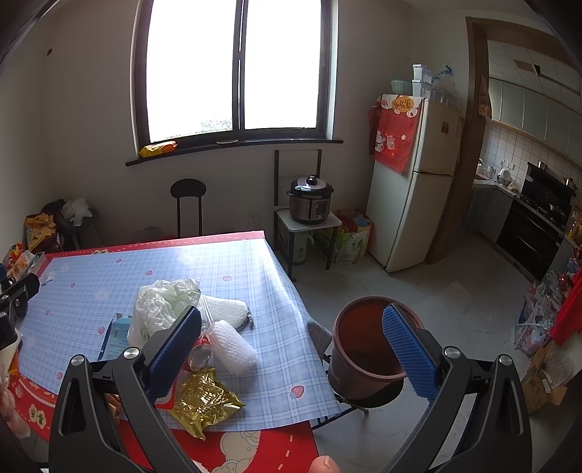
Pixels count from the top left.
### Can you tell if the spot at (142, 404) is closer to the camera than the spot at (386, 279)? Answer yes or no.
yes

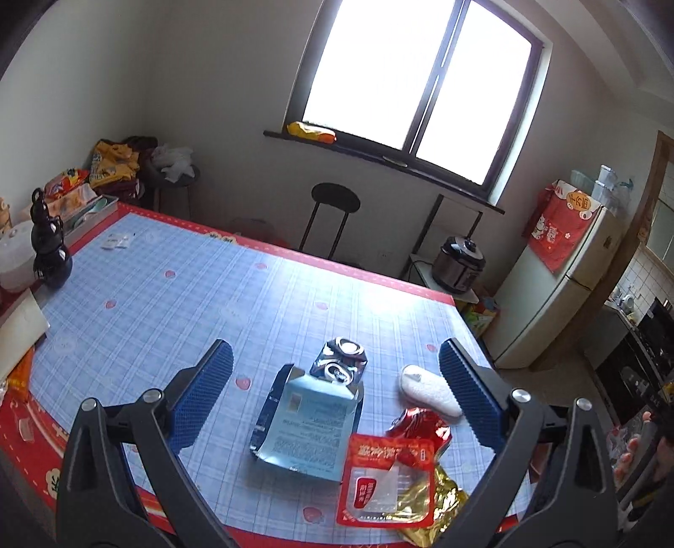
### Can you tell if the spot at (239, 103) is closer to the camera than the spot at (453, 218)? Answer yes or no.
yes

